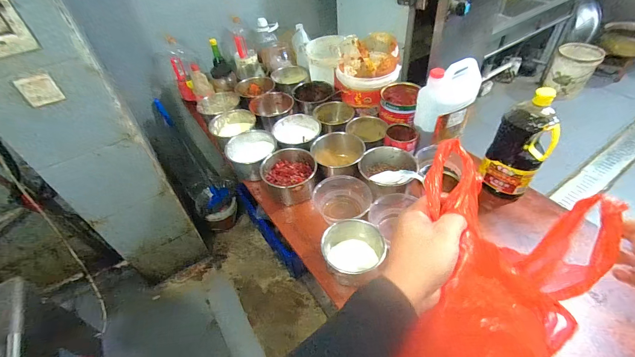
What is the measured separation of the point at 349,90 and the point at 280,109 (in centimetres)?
31.2

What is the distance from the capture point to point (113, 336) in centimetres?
152.9

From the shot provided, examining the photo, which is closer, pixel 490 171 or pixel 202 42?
pixel 490 171

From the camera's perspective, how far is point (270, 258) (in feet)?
6.015

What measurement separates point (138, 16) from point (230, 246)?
1.256 m

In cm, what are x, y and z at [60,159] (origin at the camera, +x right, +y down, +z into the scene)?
(-90.9, -6.9, 106.2)

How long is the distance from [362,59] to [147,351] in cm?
160.9

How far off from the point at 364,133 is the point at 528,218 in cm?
57.7

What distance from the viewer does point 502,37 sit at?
6.990ft

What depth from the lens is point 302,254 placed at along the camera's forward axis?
0.823 metres

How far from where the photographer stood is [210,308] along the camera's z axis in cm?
160.7

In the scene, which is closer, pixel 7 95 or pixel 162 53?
pixel 7 95

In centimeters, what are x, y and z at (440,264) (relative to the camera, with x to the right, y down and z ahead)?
(10.9, 7.6, 26.6)

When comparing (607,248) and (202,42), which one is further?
(202,42)

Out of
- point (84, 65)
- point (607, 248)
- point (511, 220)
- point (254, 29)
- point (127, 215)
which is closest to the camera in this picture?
point (607, 248)

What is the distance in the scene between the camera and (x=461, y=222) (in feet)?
0.980

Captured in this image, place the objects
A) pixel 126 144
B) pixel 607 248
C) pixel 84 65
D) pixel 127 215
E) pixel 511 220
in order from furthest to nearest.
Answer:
pixel 127 215
pixel 126 144
pixel 84 65
pixel 511 220
pixel 607 248

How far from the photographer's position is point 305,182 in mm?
916

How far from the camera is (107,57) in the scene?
1261 mm

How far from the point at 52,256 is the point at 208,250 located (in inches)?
32.44

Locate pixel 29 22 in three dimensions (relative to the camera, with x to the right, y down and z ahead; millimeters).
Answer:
(-810, -437, 843)

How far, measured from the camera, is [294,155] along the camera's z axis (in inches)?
40.03

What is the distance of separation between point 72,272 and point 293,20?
1944 mm
